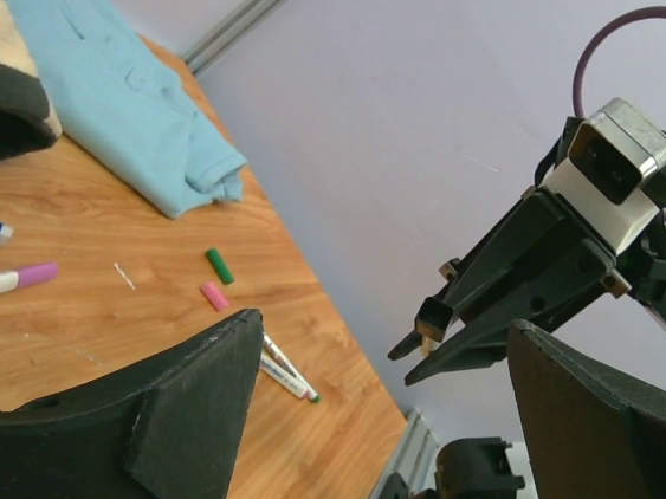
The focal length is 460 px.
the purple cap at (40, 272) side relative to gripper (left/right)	left
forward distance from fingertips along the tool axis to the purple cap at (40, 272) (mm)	102
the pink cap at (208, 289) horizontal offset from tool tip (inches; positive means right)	-7.0
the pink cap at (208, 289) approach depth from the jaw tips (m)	0.191
